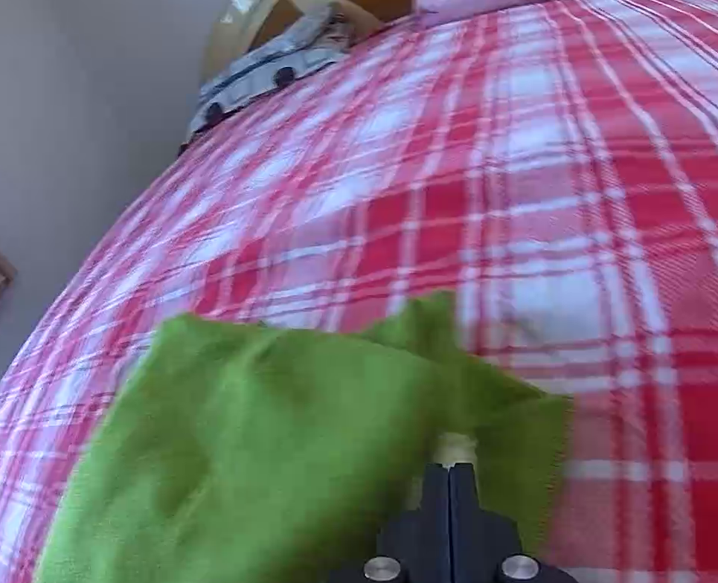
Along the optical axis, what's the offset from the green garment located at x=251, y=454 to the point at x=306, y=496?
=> Estimated -2.4 centimeters.
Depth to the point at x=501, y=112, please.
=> 35.4 centimeters, roughly.
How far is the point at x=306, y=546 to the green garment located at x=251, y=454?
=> Roughly 4.4 centimeters in a straight line.
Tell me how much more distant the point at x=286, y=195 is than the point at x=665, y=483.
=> 33.1 centimeters.
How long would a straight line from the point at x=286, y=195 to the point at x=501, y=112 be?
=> Roughly 20.8 centimeters in a straight line.
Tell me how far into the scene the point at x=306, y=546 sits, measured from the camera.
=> Roughly 11.3 centimeters.
